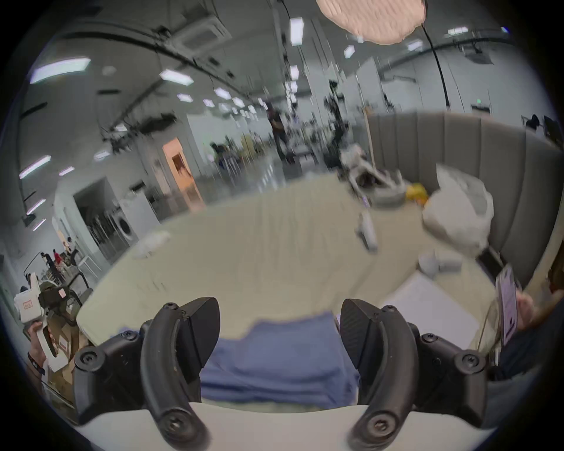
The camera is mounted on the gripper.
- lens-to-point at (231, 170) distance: 575 cm.
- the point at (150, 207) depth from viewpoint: 236 cm.
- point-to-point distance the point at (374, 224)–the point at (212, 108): 806 cm.
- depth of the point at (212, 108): 573 cm.
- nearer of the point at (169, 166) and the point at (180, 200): The point at (180, 200).
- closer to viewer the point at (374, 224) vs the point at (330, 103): The point at (374, 224).
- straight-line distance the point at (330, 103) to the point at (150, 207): 348 cm.
